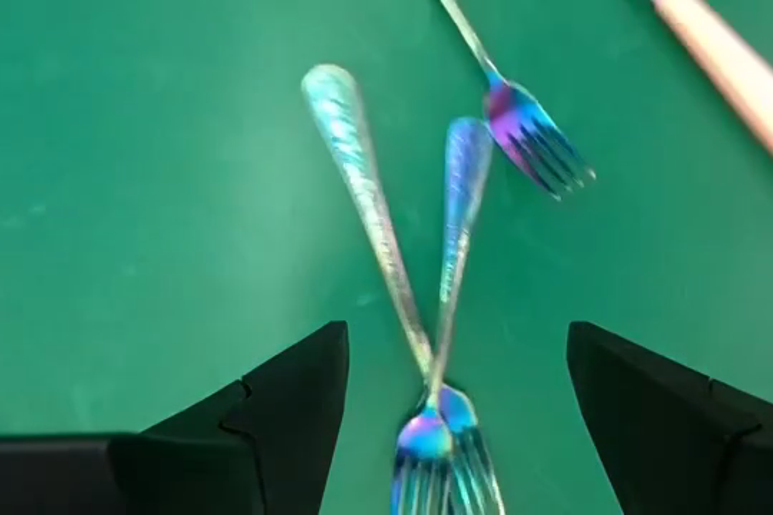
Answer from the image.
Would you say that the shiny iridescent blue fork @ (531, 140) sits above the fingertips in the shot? yes
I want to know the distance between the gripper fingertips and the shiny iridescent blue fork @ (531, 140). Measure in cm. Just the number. 11.3
